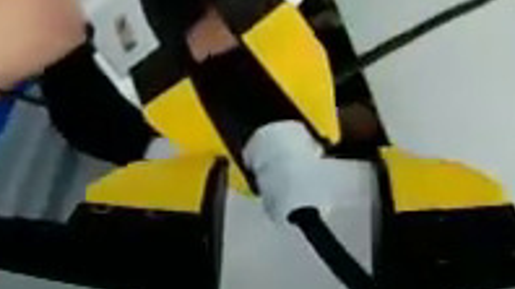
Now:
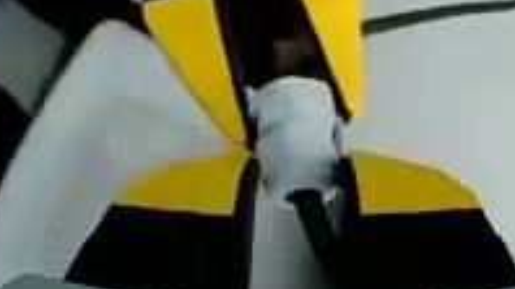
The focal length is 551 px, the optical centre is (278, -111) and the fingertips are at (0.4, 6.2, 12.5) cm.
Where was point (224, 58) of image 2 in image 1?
[215, 129]
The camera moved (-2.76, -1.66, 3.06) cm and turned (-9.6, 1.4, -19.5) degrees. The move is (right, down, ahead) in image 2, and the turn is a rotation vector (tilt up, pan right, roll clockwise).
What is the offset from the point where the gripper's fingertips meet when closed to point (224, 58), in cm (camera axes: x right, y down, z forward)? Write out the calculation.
Match in image 1: (215, 129)
Lens distortion: large, but it mostly cancels out here
With the camera's turn undone = (215, 129) rotated by (9.6, -1.4, 19.5) degrees = (147, -6)
Disparity in x = 147 − 224 = -77 px
Pixels from centre = 147 − 278 = -131 px
Depth = (focal length × move right − pixels from centre × move ahead) ÷ disparity = (551 × (-2.76) − (-131) × 3.06) ÷ (-77) = (-1520.76 − (-400.86)) ÷ (-77) = -1119.9 ÷ (-77) = 14.5 cm
Right of the camera ≈ -1.5 cm
Down from the camera ≈ 4.6 cm
Offset = (right, down, depth) − fingertips = (-1.5, 4.6, 14.5) − (0.4, 6.2, 12.5) = (-1.9, -1.6, 2.0) cm
Would closing now pinch that exact spot? no
